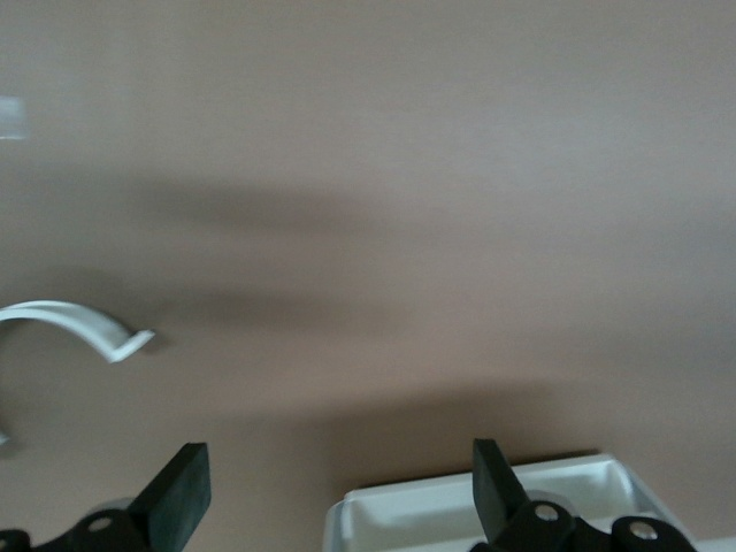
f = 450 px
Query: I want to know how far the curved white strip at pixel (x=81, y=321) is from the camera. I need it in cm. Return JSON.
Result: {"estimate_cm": 36.0}
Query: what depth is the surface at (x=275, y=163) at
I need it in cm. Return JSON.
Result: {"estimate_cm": 34.8}
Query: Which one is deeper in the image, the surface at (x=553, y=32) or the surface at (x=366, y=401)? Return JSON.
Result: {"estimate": "surface at (x=366, y=401)"}
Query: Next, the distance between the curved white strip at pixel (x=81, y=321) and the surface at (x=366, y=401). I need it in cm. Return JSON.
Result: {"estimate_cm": 24.8}
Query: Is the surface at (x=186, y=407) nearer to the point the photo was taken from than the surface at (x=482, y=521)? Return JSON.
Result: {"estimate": false}
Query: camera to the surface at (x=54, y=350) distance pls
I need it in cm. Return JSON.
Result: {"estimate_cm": 37.9}
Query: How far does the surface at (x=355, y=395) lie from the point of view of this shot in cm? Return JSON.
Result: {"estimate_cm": 40.0}
